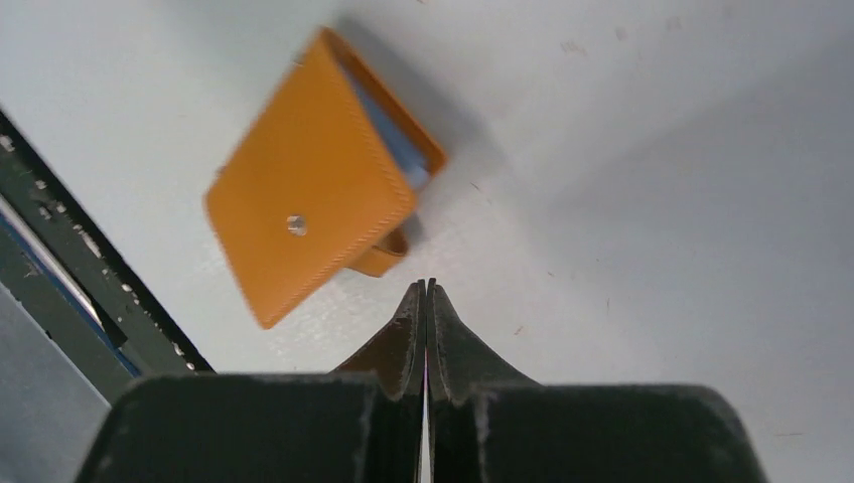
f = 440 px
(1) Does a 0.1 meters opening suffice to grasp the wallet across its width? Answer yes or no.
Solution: Yes
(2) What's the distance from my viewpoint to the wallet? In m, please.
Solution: 0.159
